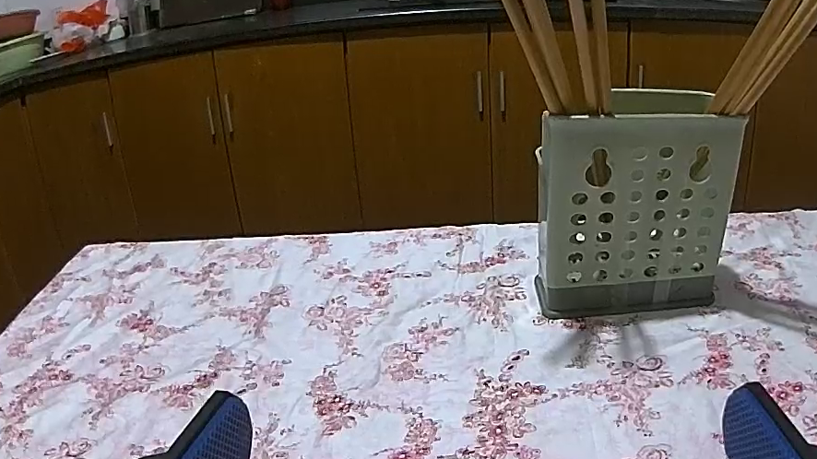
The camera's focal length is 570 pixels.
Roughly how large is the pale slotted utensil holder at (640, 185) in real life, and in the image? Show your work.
Real span ≈ 15.7 cm
Edges: (640, 310), (642, 89)
Span in pixels = √((642 − 640)² + (310 − 89)²) = 221 px
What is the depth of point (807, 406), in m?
0.291
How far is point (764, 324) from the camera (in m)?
0.372
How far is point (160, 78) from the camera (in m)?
1.409
